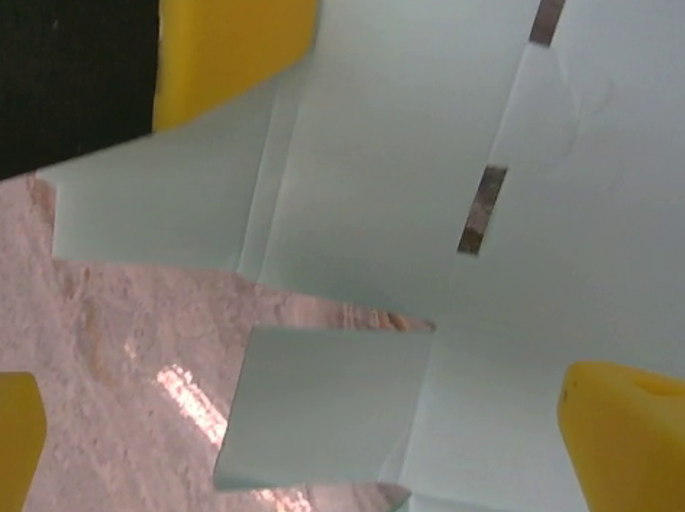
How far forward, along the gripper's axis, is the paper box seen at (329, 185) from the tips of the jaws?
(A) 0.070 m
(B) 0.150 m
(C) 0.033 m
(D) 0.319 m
C
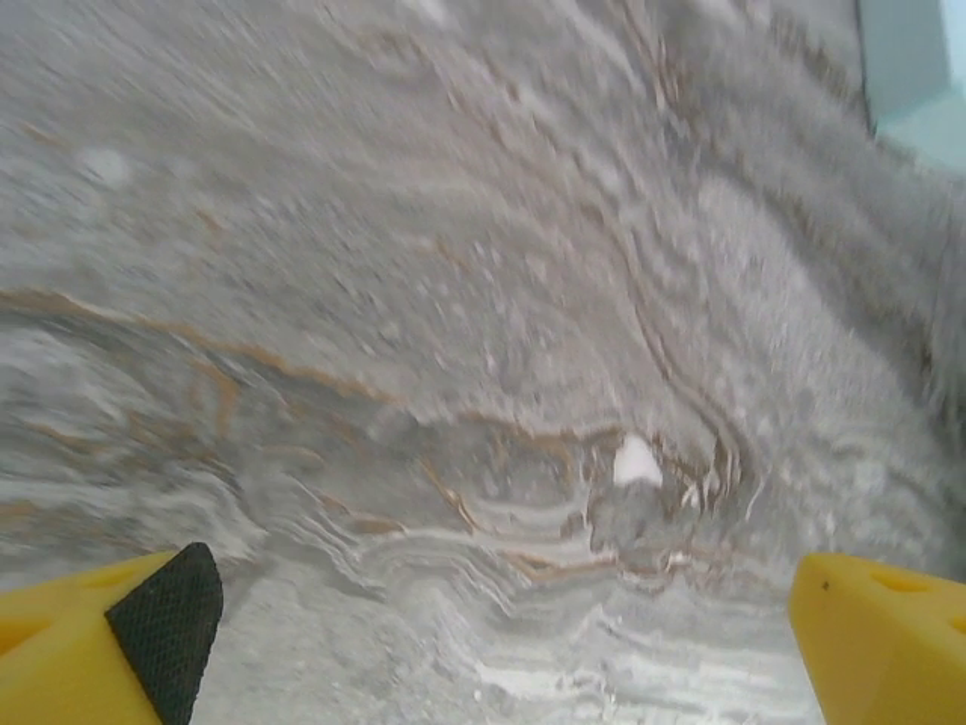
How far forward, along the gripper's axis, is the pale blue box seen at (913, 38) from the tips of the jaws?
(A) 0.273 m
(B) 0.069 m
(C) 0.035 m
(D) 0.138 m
A
